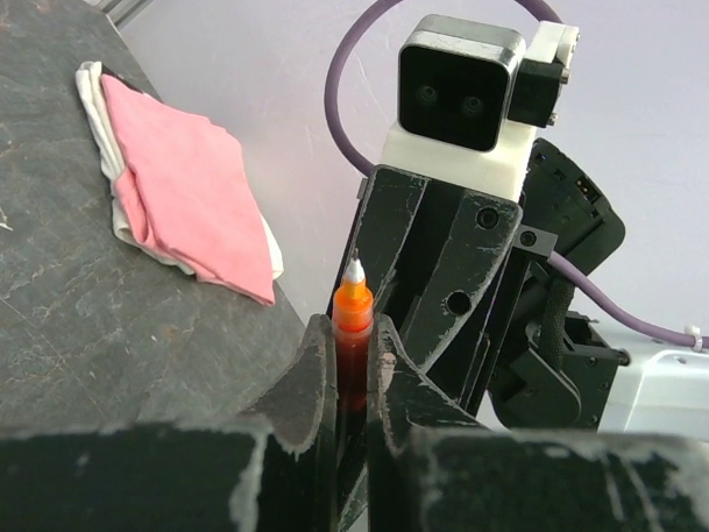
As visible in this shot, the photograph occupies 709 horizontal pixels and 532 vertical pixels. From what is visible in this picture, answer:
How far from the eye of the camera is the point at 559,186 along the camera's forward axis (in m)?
0.248

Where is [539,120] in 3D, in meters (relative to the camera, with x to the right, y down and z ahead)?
(0.071, -0.056, 0.190)

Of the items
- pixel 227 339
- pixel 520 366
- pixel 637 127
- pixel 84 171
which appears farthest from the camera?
pixel 637 127

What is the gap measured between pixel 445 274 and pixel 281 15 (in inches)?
24.11

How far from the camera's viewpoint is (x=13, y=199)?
0.345 meters

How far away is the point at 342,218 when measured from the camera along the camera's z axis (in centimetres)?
67.7

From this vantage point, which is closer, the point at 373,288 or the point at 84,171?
the point at 373,288

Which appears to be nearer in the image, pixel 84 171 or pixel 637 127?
pixel 84 171

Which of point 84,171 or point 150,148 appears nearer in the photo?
point 84,171

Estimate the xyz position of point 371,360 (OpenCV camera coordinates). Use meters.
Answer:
(0.004, 0.020, 0.107)

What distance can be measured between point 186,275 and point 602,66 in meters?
0.529

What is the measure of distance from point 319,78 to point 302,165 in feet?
0.384

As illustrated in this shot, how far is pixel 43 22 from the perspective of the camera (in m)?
0.512

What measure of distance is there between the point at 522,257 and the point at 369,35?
546mm

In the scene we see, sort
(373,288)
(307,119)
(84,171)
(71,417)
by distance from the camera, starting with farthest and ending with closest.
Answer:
(307,119), (84,171), (71,417), (373,288)

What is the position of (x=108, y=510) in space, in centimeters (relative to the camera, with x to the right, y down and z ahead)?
(-1.5, 1.5, 3.1)

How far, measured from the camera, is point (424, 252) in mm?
180

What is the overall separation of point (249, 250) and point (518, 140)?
40.3 centimetres

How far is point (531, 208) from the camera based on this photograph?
0.252 m

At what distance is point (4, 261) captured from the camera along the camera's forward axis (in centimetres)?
30.9

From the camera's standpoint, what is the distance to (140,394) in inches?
13.62

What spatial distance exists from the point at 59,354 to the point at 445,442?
33.3 centimetres

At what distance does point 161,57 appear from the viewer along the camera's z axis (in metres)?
0.705
